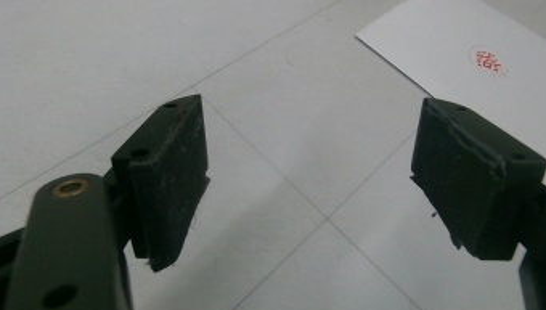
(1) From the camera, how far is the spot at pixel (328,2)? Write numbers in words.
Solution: Two hundred eighteen millimetres.
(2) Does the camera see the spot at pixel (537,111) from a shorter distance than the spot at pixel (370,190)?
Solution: No.
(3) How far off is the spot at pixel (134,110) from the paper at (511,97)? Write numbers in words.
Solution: Two hundred one millimetres.
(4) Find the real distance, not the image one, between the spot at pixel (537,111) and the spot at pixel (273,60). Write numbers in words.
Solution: One hundred forty-eight millimetres.
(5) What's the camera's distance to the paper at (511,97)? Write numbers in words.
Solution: One hundred eighty-nine millimetres.
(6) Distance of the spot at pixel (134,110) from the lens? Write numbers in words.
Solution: One hundred sixty-six millimetres.
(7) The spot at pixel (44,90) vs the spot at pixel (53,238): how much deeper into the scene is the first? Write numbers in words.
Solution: One hundred five millimetres.
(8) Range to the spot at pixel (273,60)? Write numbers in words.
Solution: One hundred eighty-nine millimetres.
